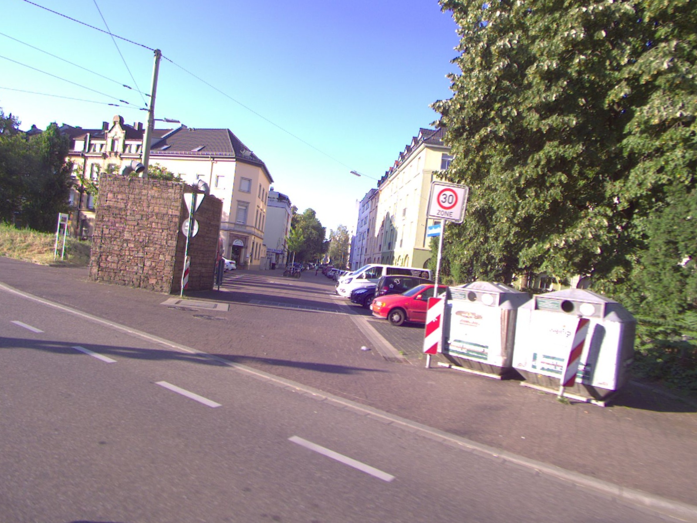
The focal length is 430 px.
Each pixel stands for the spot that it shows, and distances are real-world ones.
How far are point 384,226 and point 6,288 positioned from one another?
169 feet

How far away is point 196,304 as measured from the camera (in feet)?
41.0

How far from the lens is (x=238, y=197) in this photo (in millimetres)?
46681

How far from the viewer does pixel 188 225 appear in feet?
44.5

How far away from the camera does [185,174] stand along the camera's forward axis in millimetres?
48567

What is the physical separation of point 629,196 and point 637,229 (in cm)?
166

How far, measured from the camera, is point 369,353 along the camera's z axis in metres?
8.76

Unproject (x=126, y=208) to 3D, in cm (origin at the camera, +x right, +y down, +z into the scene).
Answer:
(-730, -168, 1402)

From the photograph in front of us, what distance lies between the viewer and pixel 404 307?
44.6ft

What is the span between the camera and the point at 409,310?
536 inches

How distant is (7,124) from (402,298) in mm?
43902

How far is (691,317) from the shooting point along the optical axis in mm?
7563

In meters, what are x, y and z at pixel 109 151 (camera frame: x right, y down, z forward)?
(-29.45, -13.05, 52.89)

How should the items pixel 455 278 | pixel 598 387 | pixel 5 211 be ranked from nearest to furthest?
pixel 598 387 < pixel 455 278 < pixel 5 211

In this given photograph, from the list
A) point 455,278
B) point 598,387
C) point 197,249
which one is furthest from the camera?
point 455,278

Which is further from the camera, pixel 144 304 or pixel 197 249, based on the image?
pixel 197 249

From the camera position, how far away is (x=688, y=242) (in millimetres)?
8264

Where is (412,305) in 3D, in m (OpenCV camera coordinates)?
(2.03, 1.34, 13.63)

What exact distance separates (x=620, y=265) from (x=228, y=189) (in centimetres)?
4160

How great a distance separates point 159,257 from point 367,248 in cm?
6013

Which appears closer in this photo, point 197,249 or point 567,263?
point 567,263

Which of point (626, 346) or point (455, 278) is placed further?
point (455, 278)

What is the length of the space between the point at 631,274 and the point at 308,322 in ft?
26.8
